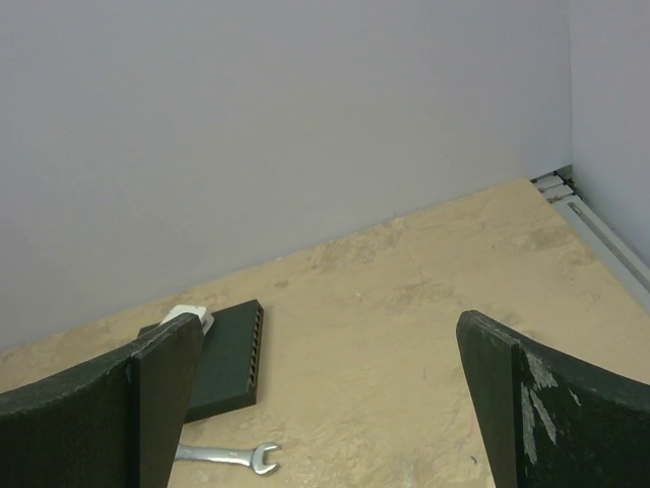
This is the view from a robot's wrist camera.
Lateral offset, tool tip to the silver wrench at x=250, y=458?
8.8 cm left.

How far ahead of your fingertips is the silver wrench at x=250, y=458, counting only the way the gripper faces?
Approx. 7.7 cm.

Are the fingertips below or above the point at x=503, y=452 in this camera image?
Above.

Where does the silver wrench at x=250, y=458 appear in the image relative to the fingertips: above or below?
Below.

